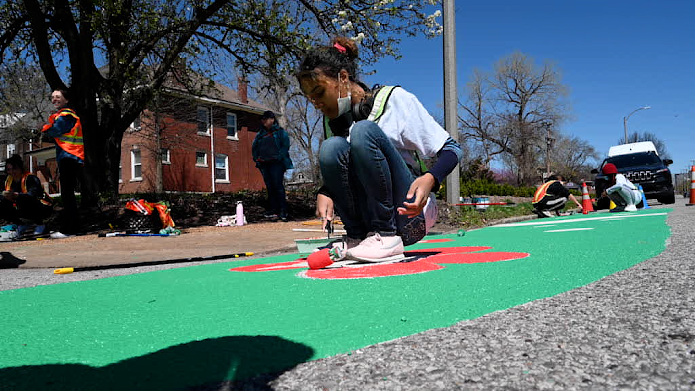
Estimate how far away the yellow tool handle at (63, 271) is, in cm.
356.8
